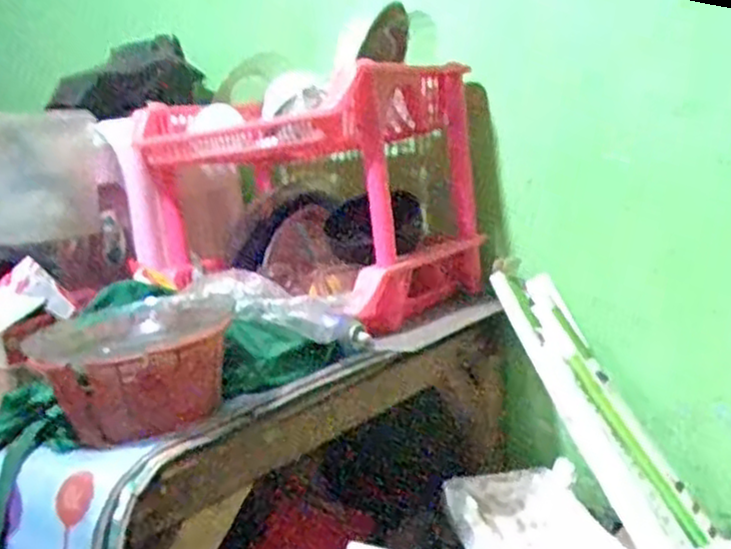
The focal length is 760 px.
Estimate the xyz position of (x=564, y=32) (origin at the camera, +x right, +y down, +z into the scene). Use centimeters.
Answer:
(26.7, -32.5, 101.8)

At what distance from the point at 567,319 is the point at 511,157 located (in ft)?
0.828

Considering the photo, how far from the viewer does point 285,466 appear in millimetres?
836

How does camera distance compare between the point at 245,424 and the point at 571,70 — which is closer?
the point at 245,424

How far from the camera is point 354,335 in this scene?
3.049 ft

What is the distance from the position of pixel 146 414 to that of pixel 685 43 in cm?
75.0

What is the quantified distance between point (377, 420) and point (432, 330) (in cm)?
14.4

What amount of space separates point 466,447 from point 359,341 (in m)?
0.265

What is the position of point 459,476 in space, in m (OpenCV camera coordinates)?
(0.132, 0.284, 1.068)

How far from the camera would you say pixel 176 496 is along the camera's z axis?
2.317 feet

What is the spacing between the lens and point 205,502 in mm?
734

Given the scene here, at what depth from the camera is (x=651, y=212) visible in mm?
996

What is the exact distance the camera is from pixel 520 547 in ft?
3.390

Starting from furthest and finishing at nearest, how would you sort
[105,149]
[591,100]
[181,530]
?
[105,149], [591,100], [181,530]

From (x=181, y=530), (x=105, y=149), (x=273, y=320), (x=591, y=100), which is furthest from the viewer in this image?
(x=105, y=149)

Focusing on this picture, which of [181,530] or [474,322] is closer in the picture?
[181,530]

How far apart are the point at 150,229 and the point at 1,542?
58.5cm

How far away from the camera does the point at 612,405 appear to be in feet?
3.408

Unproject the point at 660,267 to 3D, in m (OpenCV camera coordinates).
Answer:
(0.394, -0.009, 1.013)

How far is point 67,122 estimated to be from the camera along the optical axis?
41.21 inches

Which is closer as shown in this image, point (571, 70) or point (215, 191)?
point (571, 70)

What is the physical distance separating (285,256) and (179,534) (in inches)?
20.12

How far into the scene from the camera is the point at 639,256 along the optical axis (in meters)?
1.014
